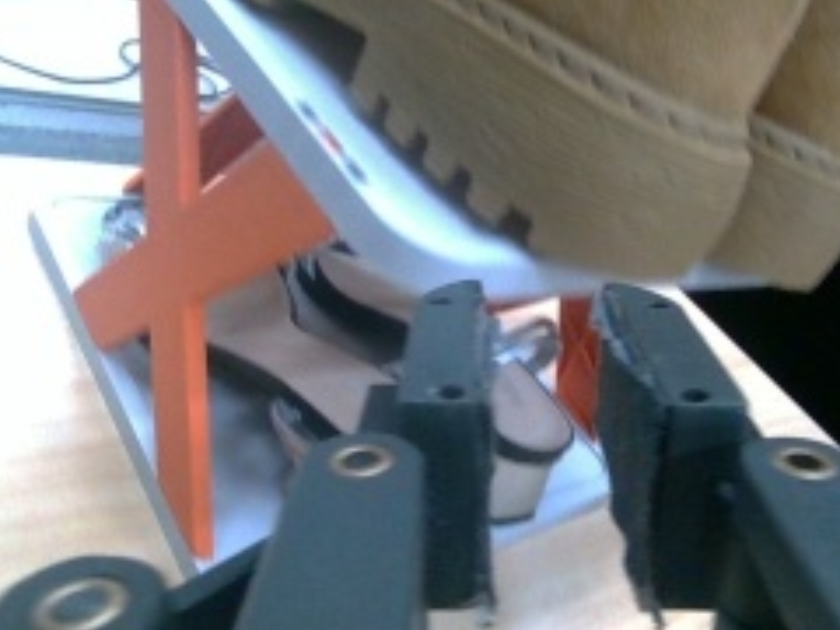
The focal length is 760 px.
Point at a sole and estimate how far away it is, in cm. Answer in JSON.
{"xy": [589, 166], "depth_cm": 18.1}
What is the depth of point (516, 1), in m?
0.172
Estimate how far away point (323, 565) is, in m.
0.061
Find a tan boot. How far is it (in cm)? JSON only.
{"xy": [568, 61], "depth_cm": 17.2}
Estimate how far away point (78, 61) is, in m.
1.729
